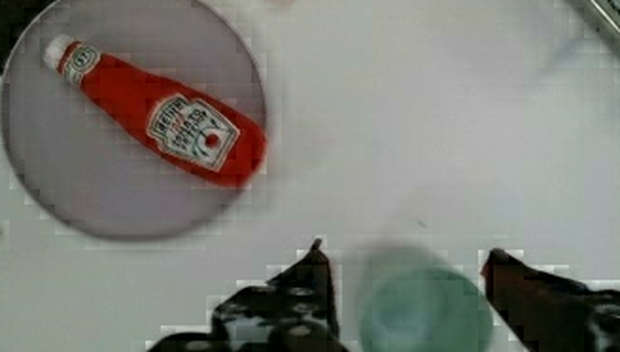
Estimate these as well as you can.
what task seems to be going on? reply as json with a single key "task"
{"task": "the gripper seems to be picking up or setting down the green cup-like object"}
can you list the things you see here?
there's a red ketchup bottle, a round grey plate, a pale green round object that looks like a cup, dark gripper fingers and a white surface.
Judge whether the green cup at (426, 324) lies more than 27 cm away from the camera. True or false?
True
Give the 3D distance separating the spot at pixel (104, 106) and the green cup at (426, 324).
35.7 cm
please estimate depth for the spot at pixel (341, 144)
56.8 cm
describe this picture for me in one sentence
a view from above of a white surface where a gripper's dark fingers are on either side of a pale green round object, with a ketchup bottle lying on a round plate nearby.
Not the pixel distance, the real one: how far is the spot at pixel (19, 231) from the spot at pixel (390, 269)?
34.8 cm
